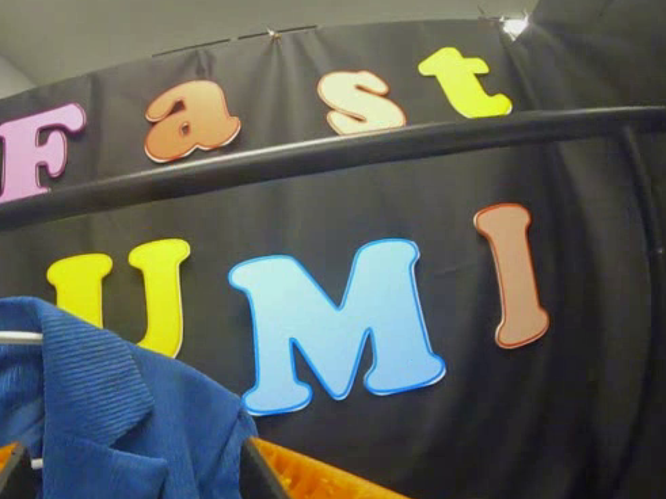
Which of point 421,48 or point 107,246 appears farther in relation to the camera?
point 421,48

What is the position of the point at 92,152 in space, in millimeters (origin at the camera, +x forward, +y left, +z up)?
(850, 527, 259)

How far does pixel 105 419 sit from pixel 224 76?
97.1cm

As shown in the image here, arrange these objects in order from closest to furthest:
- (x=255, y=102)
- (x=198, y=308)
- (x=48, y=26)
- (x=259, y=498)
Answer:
(x=259, y=498) < (x=198, y=308) < (x=255, y=102) < (x=48, y=26)

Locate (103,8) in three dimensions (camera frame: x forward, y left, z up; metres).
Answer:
(1.975, 1.181, 1.683)

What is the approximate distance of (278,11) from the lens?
2.415 meters

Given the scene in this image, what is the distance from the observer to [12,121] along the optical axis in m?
0.846

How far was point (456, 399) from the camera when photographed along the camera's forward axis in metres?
0.737

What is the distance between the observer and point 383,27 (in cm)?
108.0

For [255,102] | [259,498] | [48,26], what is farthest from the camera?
[48,26]

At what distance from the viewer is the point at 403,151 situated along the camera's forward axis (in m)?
0.200

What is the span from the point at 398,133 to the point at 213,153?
74.8 centimetres

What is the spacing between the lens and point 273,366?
70.9 cm

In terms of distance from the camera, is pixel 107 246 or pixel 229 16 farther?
pixel 229 16

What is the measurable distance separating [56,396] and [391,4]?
9.982ft

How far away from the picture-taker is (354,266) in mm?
788

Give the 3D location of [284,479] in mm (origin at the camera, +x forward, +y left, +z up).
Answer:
(126, 8, -85)

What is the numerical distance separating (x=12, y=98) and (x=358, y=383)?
1163mm

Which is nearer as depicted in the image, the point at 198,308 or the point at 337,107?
the point at 198,308

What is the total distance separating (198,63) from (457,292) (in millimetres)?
843

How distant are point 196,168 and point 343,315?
1.953 feet

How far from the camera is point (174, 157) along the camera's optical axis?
86.6 centimetres

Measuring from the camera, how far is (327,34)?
1.051m
